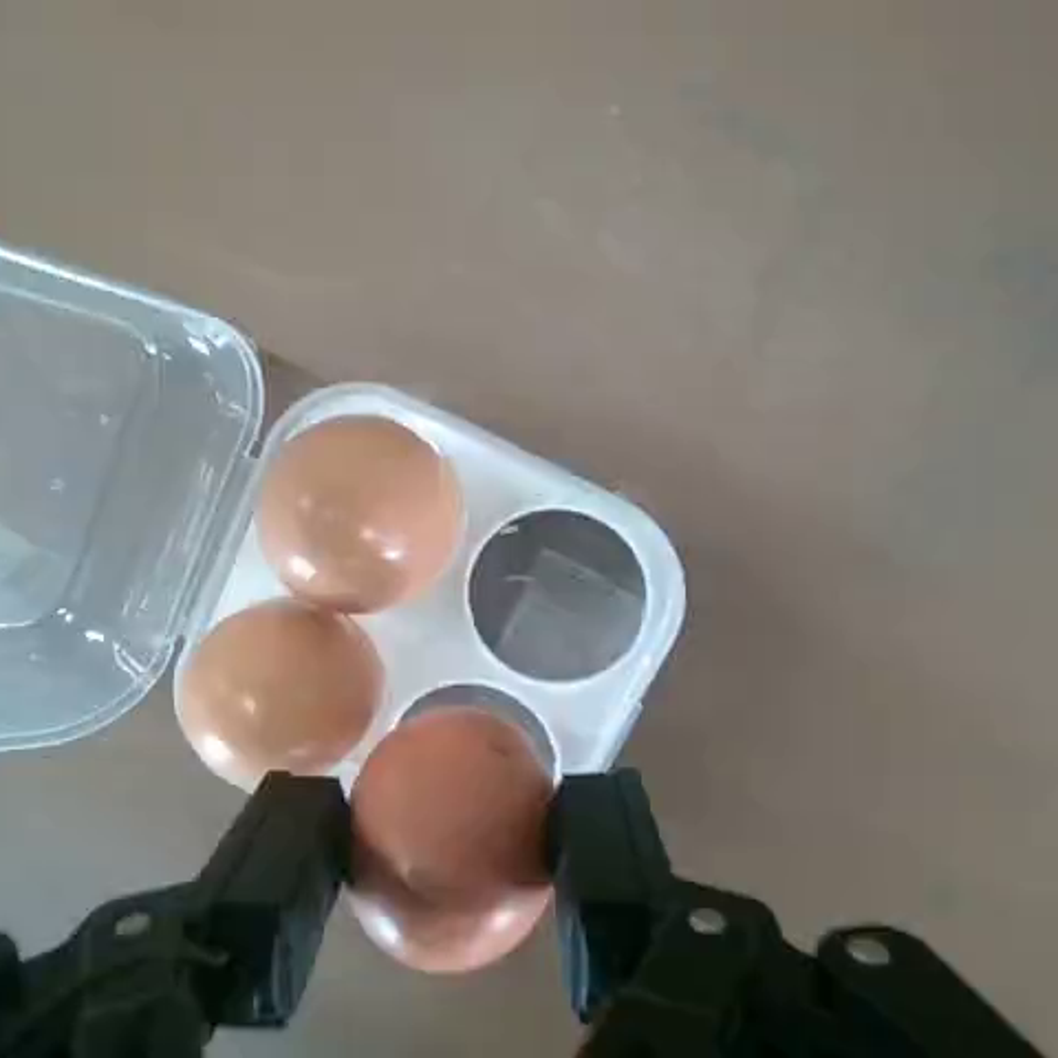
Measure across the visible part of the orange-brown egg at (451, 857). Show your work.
Real size: about 4.1 cm
Opposite edges: (451, 708), (451, 970)
Apparent size = 970 - 708 = 262 px
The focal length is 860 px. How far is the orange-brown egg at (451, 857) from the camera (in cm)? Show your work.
Distance from the camera = focal length * real size / apparent size = 860 * 4.1 / 262 = 13.5 cm
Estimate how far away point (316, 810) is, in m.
0.125
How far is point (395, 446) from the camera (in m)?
0.182
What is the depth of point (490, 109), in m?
0.208
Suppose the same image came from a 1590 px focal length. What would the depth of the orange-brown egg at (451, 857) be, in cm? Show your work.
Distance from the camera = focal length * real size / apparent size = 1590 * 4.1 / 262 = 24.9 cm
